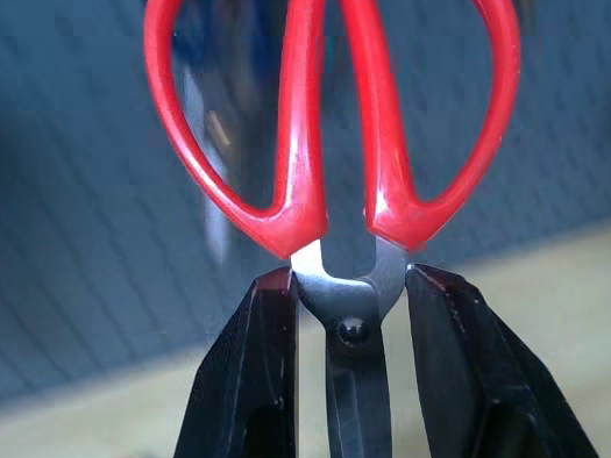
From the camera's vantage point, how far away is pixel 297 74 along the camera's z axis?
0.102m

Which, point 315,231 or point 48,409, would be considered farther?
point 48,409

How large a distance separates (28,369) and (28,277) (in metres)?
0.082

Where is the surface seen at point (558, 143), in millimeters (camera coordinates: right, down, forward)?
(169, -57, 304)

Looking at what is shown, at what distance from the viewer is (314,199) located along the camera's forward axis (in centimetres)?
10.0

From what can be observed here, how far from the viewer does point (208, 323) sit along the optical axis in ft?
1.048

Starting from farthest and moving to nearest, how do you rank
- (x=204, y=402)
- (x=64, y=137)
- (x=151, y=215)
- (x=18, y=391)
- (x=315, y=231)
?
1. (x=18, y=391)
2. (x=151, y=215)
3. (x=64, y=137)
4. (x=315, y=231)
5. (x=204, y=402)

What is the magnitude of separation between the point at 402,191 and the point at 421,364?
0.124 feet

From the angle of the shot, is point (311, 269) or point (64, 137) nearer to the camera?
point (311, 269)

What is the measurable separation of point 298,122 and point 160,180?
16.7 centimetres

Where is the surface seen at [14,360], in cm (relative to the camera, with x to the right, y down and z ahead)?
(-19.1, 8.7, 30.0)

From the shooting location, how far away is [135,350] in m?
0.318

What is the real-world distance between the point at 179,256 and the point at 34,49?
13.1 centimetres

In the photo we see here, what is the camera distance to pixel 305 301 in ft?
0.336

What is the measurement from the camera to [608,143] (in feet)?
1.033

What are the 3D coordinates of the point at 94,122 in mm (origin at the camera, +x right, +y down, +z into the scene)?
(-102, -51, 225)

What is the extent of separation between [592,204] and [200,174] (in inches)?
13.49

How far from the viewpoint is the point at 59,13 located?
0.196 m

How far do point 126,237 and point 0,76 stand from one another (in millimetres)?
100

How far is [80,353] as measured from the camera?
1.015 feet

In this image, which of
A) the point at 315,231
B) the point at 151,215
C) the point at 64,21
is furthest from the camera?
the point at 151,215

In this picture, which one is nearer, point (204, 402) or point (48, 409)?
point (204, 402)

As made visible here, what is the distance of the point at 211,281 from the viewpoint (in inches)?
11.77
